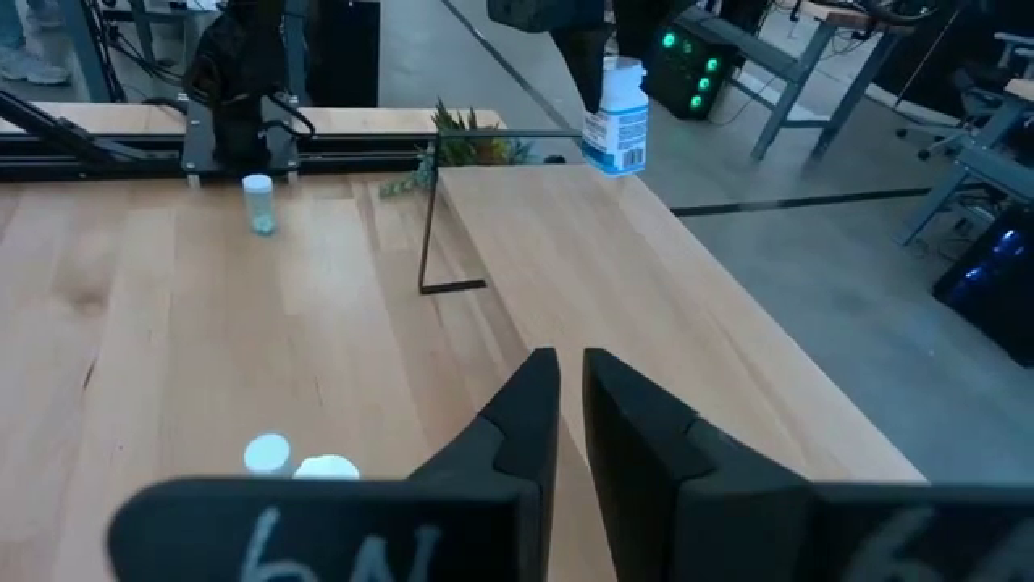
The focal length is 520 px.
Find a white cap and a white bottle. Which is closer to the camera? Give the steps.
White cap: pixel (267, 453), depth ≈ 32.4 cm
White bottle: pixel (616, 126), depth ≈ 40.2 cm
Depths: 32.4 < 40.2
Closer to the camera: white cap
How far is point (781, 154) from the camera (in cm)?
338.6
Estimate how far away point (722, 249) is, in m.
2.384
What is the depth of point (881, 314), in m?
2.256
